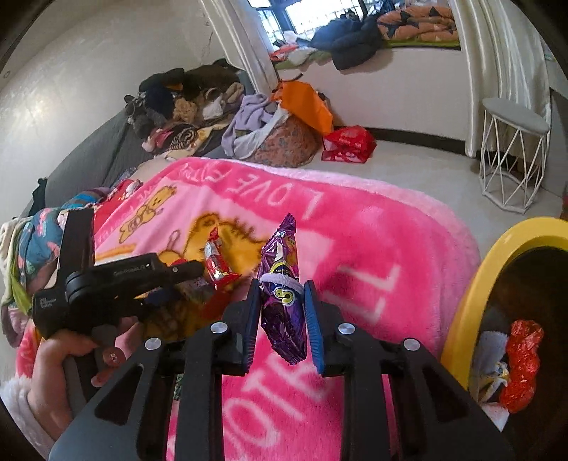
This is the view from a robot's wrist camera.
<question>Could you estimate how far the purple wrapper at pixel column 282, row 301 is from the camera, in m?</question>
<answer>0.106 m from the camera.</answer>
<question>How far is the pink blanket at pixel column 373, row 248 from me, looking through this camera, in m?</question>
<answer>0.177 m.</answer>
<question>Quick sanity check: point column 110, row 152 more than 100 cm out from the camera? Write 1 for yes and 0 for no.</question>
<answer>1</answer>
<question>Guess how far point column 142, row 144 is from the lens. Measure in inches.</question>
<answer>I'd estimate 63.2 in.</answer>
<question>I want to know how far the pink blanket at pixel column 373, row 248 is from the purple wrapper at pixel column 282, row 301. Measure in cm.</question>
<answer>Straight line: 10.7 cm.</answer>
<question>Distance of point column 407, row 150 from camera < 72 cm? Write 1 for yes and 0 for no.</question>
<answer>0</answer>
